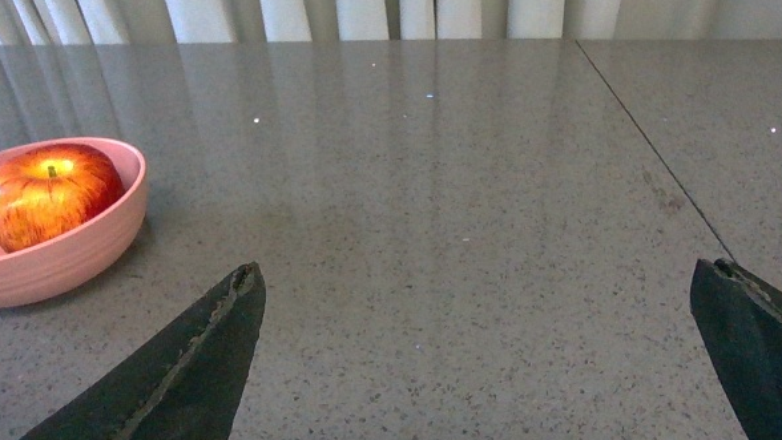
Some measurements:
Question: what sideways move puts the gripper in line with the bowl at (41, 271) in centimetres? Count right as positive.
Answer: -21.5

Question: What's the distance to the apple at (53, 188) from the camera position in centimetres?
Answer: 31.6

Question: Forward distance along the gripper's pointing direction, fingertips to the bowl at (41, 271) in centimetres?
Answer: 14.0

Question: Quick one: lateral offset from the jaws to the apple at (53, 188) in centimetres? Use signs: + is right.
Answer: -22.9

